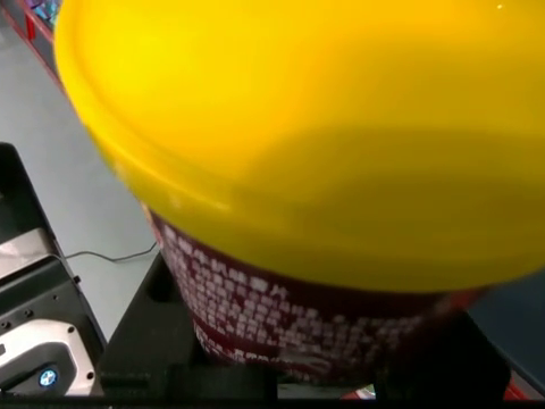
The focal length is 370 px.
distance camera the spot at (139, 238)

~1.37 metres

Could you estimate how far the spot at (97, 340) is from the camera?

~0.41 metres

Guess how far the spot at (47, 369) is from the lens.

~0.39 metres

